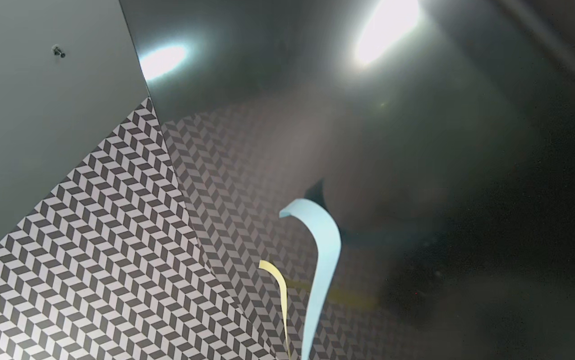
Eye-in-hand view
Prompt: I'd like the distance from the camera to the blue sticky note at pixel <327, 265>. (in cm) Tell me briefly.
Response: About 9.8 cm from the camera.

Prompt: Depth estimate for the monitor at pixel <483, 163>, please. (in cm) Tell me briefly.
Response: Depth: 4.8 cm.

Prompt: How far does the spot at pixel <266, 223> lie from the point of view of this shot? (in cm) Tell me briefly.
Response: About 14.1 cm.

Prompt: how far apart the monitor at pixel <483, 163> and the spot at pixel <531, 109>
(in cm) Tell me briefly.
Response: Approximately 1.0 cm.

Prompt: Measure the straight-line distance from the spot at pixel <181, 89> to the blue sticky note at pixel <327, 265>. (in cm) Tell me briefly.
Response: Best guess: 9.0 cm.

Prompt: Estimate the distance between the camera and the spot at pixel <531, 109>. (in cm) Answer in a sentence.
Response: It's about 4.0 cm away.

Prompt: What's the front-to-back distance from the spot at pixel <232, 63> to the spot at pixel <163, 170>, relative to the camera? (in cm) Tell me briefly.
Response: Approximately 71.4 cm.

